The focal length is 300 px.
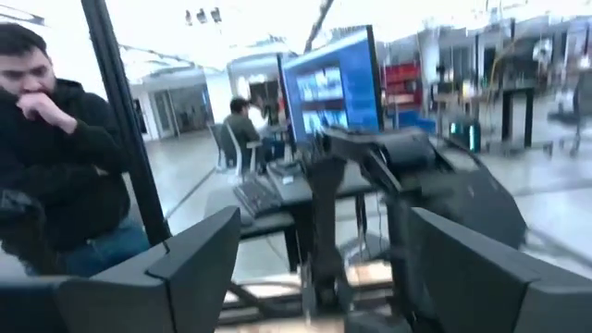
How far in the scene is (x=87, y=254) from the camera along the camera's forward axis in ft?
3.521

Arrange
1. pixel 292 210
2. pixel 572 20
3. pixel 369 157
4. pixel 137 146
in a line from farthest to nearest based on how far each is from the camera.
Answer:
pixel 572 20
pixel 292 210
pixel 137 146
pixel 369 157

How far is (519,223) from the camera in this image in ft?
0.783

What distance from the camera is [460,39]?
438.6 cm

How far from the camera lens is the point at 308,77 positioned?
1263 millimetres

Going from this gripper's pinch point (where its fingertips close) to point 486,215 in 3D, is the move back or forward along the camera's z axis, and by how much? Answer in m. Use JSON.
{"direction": "forward", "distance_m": 0.127}

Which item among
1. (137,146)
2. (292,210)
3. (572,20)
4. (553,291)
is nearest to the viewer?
(553,291)

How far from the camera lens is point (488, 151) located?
181.59 inches

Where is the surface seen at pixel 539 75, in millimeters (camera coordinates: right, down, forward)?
(3458, -1313, 4227)

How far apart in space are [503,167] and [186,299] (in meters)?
4.761

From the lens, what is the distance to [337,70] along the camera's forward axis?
41.89 inches

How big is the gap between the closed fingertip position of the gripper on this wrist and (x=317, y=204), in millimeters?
496

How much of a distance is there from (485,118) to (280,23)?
11.124 feet

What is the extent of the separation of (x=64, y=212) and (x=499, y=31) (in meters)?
5.308

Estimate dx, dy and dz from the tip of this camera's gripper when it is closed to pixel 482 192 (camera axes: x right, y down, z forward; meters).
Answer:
(0.141, 0.002, 0.134)

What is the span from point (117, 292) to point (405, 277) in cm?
30.8

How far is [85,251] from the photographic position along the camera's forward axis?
3.515ft

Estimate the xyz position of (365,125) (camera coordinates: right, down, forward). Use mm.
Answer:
(229, -140, 990)

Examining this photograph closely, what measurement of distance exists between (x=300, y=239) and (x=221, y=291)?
1033 mm

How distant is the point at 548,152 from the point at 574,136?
1.182ft

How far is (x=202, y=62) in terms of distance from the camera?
4415 mm

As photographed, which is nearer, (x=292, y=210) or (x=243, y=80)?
(x=292, y=210)

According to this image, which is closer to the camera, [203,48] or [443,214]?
[443,214]

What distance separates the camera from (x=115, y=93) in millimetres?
588

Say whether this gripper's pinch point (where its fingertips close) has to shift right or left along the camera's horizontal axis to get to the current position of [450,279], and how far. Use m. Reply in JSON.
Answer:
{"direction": "right", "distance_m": 0.032}

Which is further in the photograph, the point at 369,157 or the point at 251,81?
the point at 251,81

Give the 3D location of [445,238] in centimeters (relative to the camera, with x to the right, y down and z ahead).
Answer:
(4.1, 1.9, 8.3)
